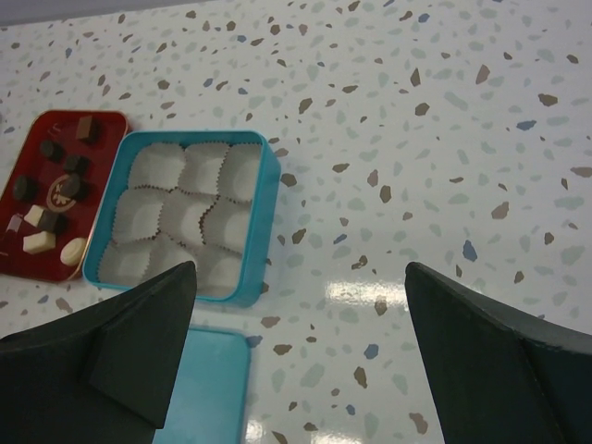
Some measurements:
Query: What lateral correction lines the TCP up with the teal tin located at (245,295)? I need it in centimeters. Roughly is fine. Tell me briefly.
Result: Estimate: 6 cm left.
Query: Looking down the gripper's axis, how far ahead of the tips is the teal tin located at (245,295)? I need it in centimeters. Roughly is fine. Tell me briefly.
Result: About 10 cm, forward only.
